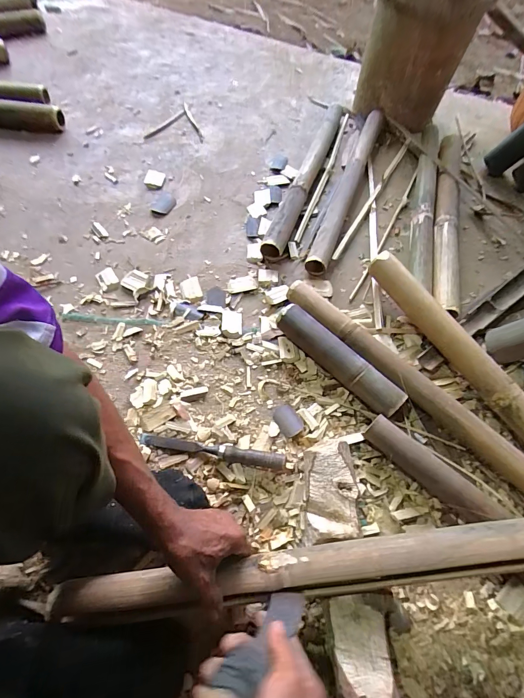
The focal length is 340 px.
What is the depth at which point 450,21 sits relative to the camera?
2.552 feet

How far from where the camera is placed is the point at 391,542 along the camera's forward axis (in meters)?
0.44

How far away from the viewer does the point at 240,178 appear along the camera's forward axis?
0.91 metres

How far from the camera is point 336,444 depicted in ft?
1.73

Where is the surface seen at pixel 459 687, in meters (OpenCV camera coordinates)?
(0.256, 0.439, 0.445)

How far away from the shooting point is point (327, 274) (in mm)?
753

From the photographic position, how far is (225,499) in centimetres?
53.3

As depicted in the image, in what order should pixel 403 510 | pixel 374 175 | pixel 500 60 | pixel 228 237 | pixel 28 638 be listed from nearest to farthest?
pixel 28 638
pixel 403 510
pixel 228 237
pixel 374 175
pixel 500 60

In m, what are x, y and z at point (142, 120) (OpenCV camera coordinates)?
(-0.349, -0.670, 1.009)

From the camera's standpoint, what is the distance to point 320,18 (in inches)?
65.65

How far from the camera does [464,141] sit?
1.01 metres

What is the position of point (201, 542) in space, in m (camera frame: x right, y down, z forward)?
(-0.070, 0.224, 0.398)

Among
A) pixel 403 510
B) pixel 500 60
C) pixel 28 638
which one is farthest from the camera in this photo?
pixel 500 60

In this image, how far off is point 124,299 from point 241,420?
353mm

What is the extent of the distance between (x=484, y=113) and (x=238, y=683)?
1.59 metres

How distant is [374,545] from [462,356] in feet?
1.19

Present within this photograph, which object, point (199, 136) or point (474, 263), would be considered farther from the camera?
point (199, 136)

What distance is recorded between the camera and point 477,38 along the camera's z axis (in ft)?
5.52

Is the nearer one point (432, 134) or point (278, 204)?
point (278, 204)

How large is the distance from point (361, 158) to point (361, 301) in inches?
17.25

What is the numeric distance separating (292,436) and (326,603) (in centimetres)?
22.9

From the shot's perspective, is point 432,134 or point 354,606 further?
point 432,134

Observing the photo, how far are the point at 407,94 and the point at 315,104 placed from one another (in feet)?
0.94
